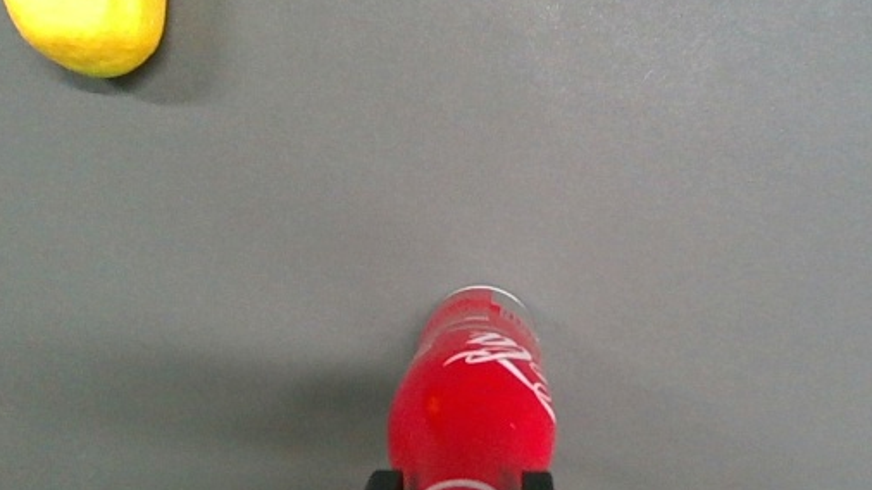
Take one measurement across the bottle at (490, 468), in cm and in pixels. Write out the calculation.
Actual span: about 4.0 cm
Endpoints: (395, 468), (547, 468)
Span in the image = 547 - 395 = 152 px
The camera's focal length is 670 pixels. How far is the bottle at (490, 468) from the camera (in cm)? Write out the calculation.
Distance from the camera = focal length * actual span / span in the image = 670 * 4.0 / 152 = 17.6 cm
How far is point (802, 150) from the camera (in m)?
0.299
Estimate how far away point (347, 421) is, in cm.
30.9
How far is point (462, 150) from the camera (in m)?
0.291
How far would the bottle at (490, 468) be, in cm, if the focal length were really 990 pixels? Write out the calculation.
Distance from the camera = focal length * actual span / span in the image = 990 * 4.0 / 152 = 26.1 cm
